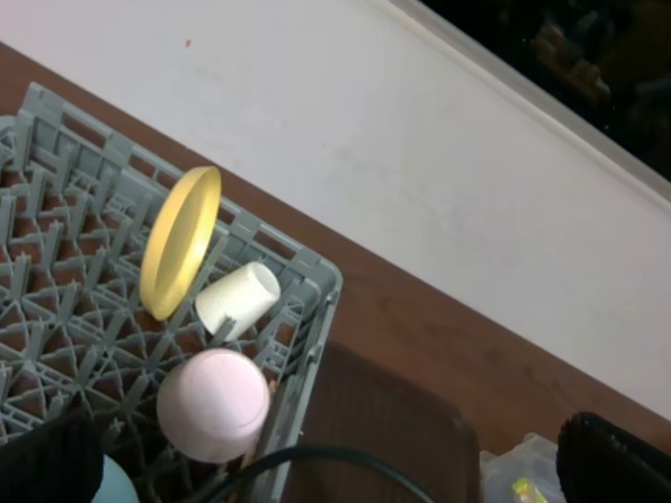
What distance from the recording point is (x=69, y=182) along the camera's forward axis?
0.672 m

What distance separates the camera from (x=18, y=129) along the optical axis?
0.638 metres

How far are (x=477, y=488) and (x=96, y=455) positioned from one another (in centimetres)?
74.2

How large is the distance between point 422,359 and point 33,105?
66.9 cm

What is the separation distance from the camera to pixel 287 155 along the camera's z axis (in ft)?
2.718

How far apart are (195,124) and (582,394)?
0.889 m

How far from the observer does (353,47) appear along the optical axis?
0.697 metres

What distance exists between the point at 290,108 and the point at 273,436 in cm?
47.2

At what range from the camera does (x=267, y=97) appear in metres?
0.767

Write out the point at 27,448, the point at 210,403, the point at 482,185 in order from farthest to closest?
the point at 482,185 → the point at 210,403 → the point at 27,448

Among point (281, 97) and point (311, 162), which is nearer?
point (281, 97)

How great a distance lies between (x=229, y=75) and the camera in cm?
75.2

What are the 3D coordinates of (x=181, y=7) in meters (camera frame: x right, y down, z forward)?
(-0.213, -0.336, 0.697)

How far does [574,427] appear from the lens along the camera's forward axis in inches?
3.63

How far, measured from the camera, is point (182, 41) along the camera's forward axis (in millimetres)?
729

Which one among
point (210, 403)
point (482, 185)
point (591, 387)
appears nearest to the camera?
point (210, 403)

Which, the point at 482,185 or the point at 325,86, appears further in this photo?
the point at 482,185

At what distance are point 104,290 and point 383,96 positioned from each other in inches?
18.04

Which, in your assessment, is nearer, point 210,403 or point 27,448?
point 27,448

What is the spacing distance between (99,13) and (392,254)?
0.598m

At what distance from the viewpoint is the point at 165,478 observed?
516 mm

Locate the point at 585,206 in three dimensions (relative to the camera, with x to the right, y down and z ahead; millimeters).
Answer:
(389, -71, 800)

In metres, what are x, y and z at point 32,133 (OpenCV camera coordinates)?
(-0.395, -0.153, 0.652)
